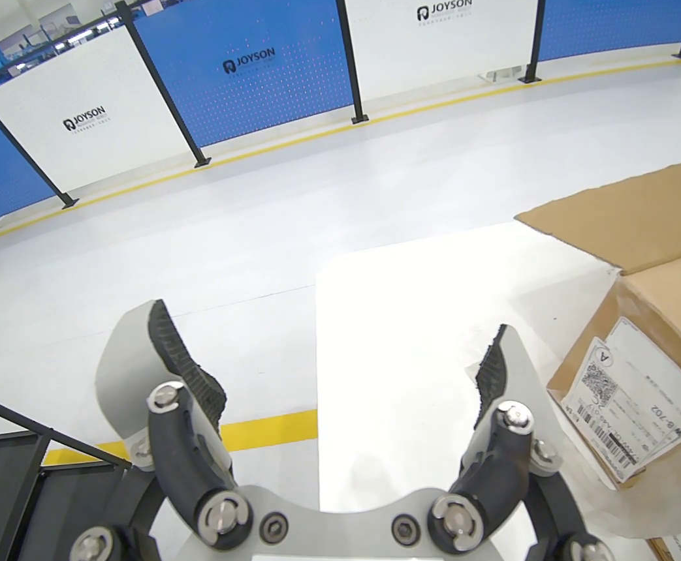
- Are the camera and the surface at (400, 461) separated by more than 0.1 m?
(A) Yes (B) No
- (A) Yes
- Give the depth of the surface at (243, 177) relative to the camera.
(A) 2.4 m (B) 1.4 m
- (A) 2.4 m
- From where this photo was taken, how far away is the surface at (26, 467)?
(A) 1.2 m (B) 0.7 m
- (B) 0.7 m
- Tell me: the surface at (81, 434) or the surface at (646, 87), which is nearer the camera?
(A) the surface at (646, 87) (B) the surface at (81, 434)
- (B) the surface at (81, 434)
